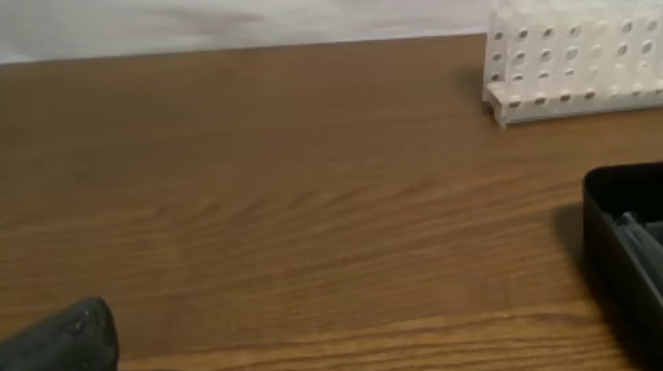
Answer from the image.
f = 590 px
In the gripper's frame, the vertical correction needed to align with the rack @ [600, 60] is 9.2 centimetres down.
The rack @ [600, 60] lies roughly 41.5 centimetres from the fingertips.
